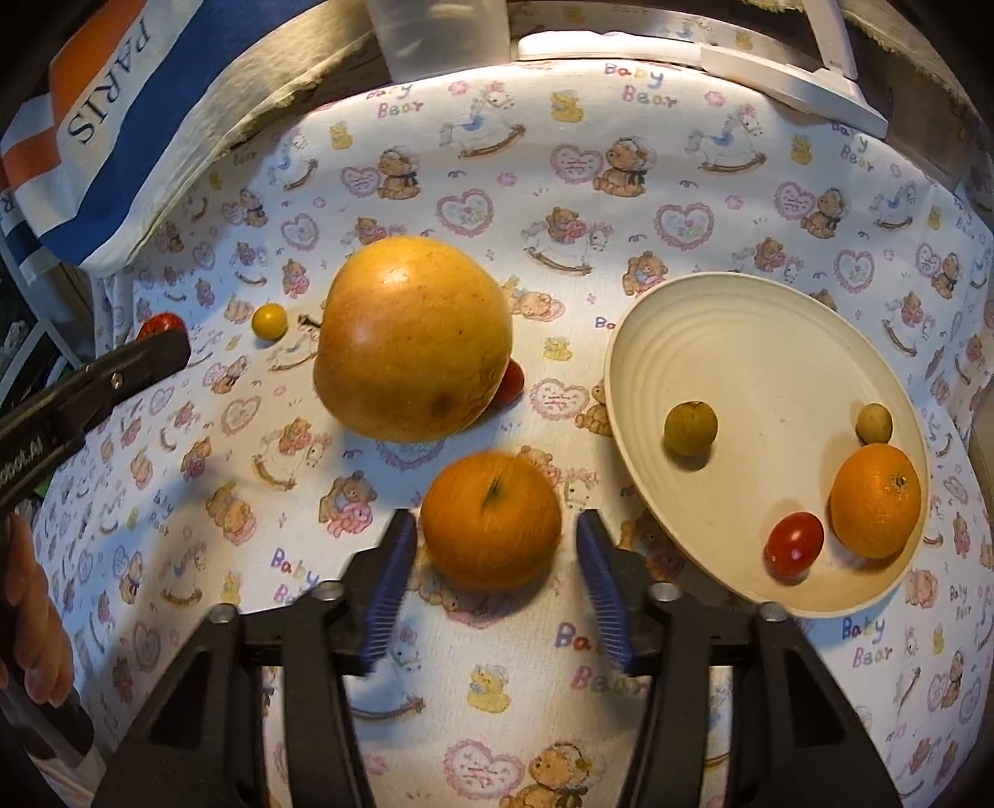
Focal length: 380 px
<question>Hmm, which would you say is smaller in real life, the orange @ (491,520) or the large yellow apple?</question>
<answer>orange</answer>
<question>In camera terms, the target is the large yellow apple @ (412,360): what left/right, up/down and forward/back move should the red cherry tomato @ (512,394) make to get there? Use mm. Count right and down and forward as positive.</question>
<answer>[-35, -7, -62]</answer>
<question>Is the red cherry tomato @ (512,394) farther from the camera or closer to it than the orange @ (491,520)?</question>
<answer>farther</answer>
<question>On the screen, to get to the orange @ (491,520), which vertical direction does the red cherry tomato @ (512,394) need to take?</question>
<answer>down</answer>
